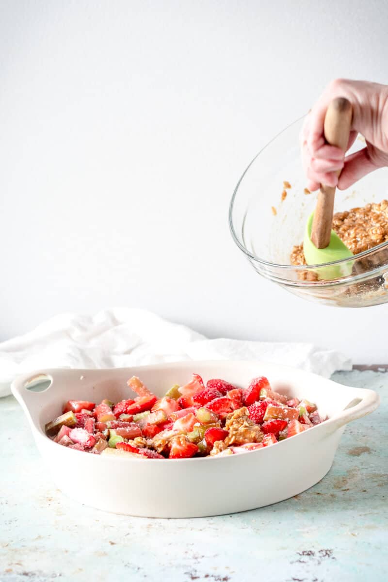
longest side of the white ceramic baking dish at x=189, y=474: 12.6 inches
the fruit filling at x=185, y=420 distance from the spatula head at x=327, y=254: 8.7 inches
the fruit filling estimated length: 11.1 inches
